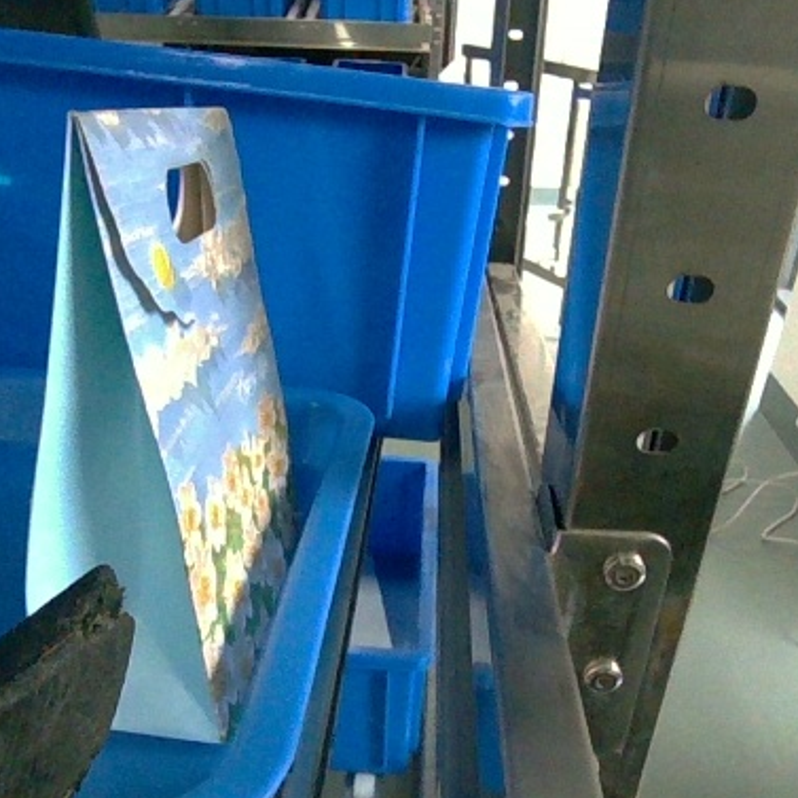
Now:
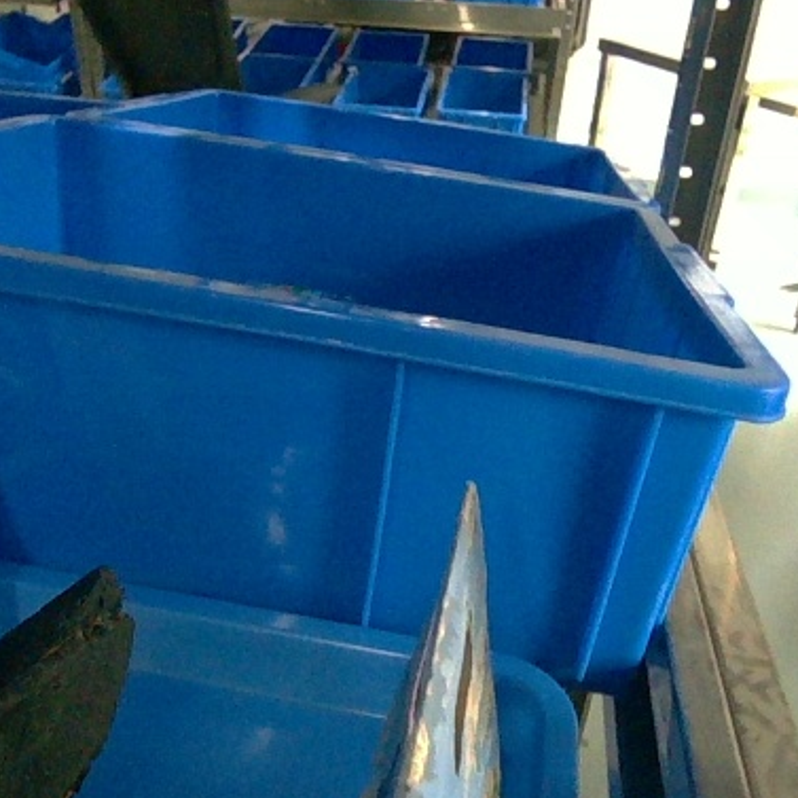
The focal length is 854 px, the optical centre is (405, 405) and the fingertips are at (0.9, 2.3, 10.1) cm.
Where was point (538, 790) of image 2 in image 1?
[332, 457]
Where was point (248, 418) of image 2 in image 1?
[50, 163]
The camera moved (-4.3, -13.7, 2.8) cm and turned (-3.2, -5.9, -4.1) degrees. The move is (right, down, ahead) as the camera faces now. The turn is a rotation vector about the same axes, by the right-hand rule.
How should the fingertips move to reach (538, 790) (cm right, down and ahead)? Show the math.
Match in image 1: (332, 457)
Lens distortion: small
Without the rotation = (332, 457) rotated by (3.2, 5.9, 4.1) degrees = (418, 407)
Shift in y = 407 - 790 = -383 px
Pixels from centre = 407 - 405 = 2 px
Depth = (focal length * move down - pixels from centre * move ahead) / shift = (854 * (-13.7) - 2 * 2.8) / (-383) = (-11699.8 - 5.6) / (-383) = -11705.4 / (-383) = 30.6 cm
Right of the camera = (x - centre x) * depth / focal length = (538 - 405) * 30.6 / 854 = 4.8 cm
Down from the camera = (y - centre y) * depth / focal length = (790 - 405) * 30.6 / 854 = 13.8 cm
From the fingertips = (right, down, depth) - fingertips = (4.8, 13.8, 30.6) - (0.9, 2.3, 10.1) = (3.9, 11.5, 20.5) cm
Would the fingertips close on that exact spot? no
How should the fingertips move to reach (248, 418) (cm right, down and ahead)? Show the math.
Match in image 1: (50, 163)
Lens distortion: small
Without the rotation = (50, 163) rotated by (3.2, 5.9, 4.1) degrees = (163, 99)
Shift in y = 99 - 418 = -319 px
Pixels from centre = 99 - 405 = -306 px
Depth = (focal length * move down - pixels from centre * move ahead) / shift = (854 * (-13.7) - (-306) * 2.8) / (-319) = (-11699.8 - (-856.8)) / (-319) = -10843 / (-319) = 34.0 cm
Right of the camera = (x - centre x) * depth / focal length = (248 - 405) * 34.0 / 854 = -6.3 cm
Down from the camera = (y - centre y) * depth / focal length = (418 - 405) * 34.0 / 854 = 0.5 cm
From the fingertips = (right, down, depth) - fingertips = (-6.3, 0.5, 34.0) - (0.9, 2.3, 10.1) = (-7.2, -1.8, 23.9) cm
Would the fingertips close on that exact spot? no
